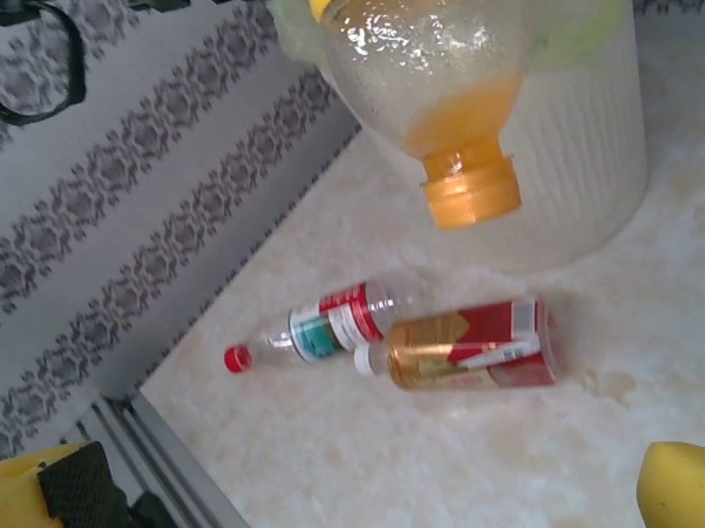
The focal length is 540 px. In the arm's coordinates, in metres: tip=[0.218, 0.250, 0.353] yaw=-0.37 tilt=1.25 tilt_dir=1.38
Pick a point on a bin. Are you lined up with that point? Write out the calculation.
Bin: at (591, 151)
Where the gripper would land if lowered vertically: below the image
Gap right in the image ≈ 0.080 m
Gap up in the image ≈ 0.317 m
Image right, in the arm's axes = (cos(yaw), sin(yaw)) = (cos(-0.37), sin(-0.37)) = (0.932, -0.362)
Image up, in the arm's axes = (-sin(yaw), cos(yaw)) = (0.362, 0.932)
Move = gap right × image right + gap up × image up = 0.080 × (0.932, -0.362) + 0.317 × (0.362, 0.932) = (0.189, 0.266) m
Goal = tip + move = (0.218, 0.250) + (0.189, 0.266) = (0.407, 0.516) m
Length of the move = √(0.189² + 0.266²) = 0.326 m
Lined up (within 0.02 m)? 0.326 ≥ 0.02, so no
